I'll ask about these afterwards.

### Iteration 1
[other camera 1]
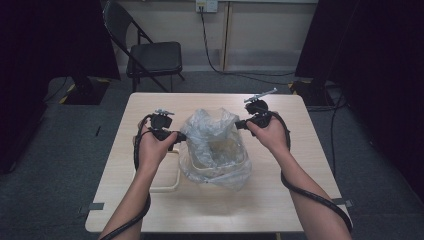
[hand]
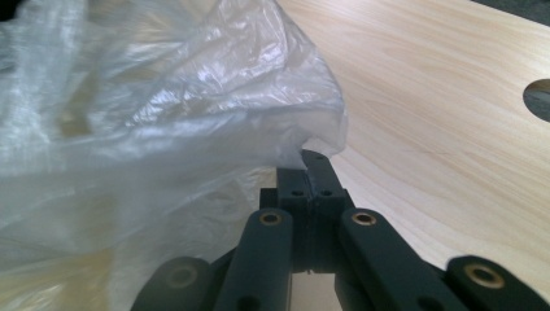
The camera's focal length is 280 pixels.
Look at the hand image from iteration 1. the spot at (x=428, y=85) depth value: 286 mm

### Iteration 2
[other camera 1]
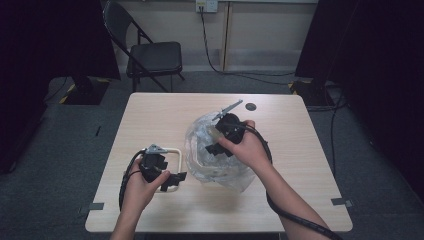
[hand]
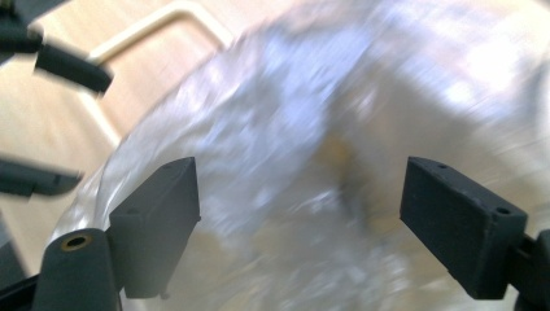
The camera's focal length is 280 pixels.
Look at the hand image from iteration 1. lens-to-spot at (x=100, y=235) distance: 207 mm
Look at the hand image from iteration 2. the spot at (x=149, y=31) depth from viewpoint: 327 mm
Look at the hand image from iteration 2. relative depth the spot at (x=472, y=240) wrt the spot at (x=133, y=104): -227 mm
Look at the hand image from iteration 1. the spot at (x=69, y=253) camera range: 206 mm
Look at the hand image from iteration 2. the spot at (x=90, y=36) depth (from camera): 328 mm
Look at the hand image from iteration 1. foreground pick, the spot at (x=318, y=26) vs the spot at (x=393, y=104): the spot at (x=393, y=104)
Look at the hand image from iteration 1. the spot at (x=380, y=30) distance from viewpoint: 324 mm
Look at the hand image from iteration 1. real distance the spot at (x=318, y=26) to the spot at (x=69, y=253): 333 mm
